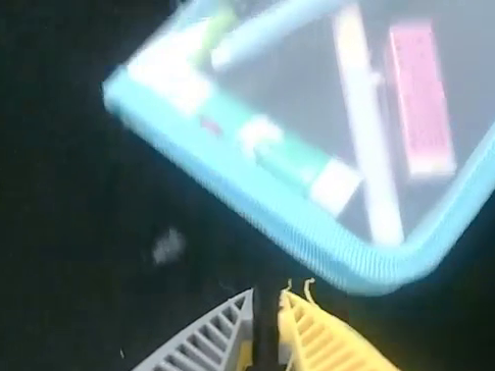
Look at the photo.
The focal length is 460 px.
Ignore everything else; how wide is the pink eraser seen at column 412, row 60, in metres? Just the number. 0.018
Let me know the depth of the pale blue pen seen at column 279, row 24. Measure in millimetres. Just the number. 185
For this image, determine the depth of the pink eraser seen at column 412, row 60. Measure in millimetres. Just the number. 180
